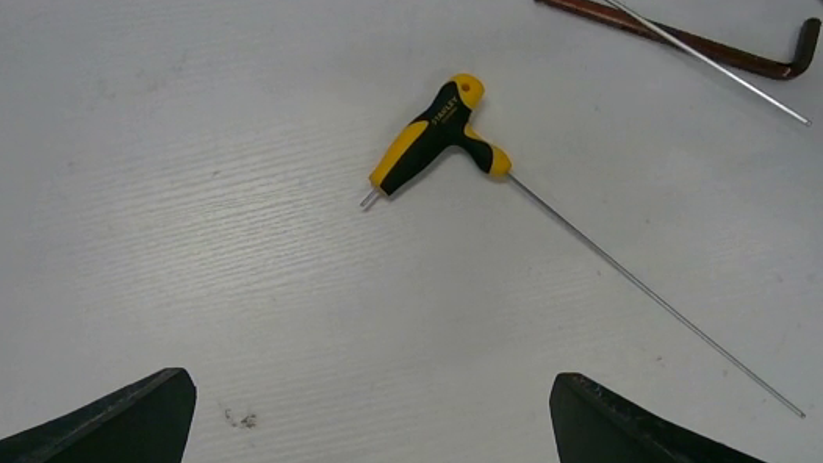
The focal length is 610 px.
fingertip approach distance the yellow-black T-handle at [440, 129]: 18.9 cm
the yellow-black T-handle at [440, 129] left-right relation to gripper: Right
